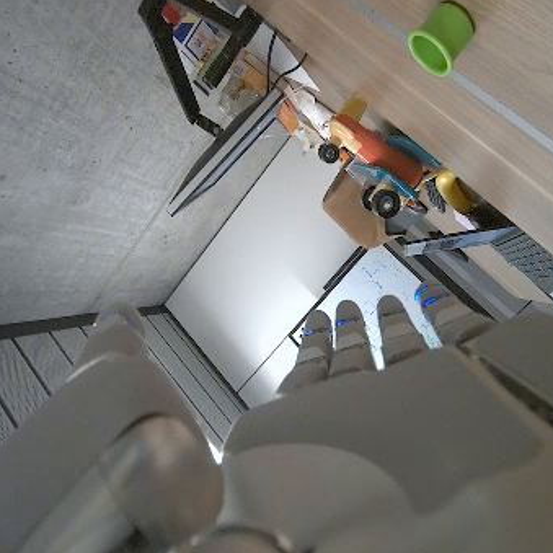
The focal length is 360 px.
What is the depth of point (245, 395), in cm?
266.1
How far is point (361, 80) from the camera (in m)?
0.613
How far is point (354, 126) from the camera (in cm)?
77.9
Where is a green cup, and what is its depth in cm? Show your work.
Location: (437, 41)
Endpoints: (426, 19), (459, 53)
Apparent span = √((459 − 426)² + (53 − 19)²) = 47 px
True span ≈ 4.0 cm
Distance = focal length × true span / apparent span = 360 × 4.0 / 47 = 30.6 cm
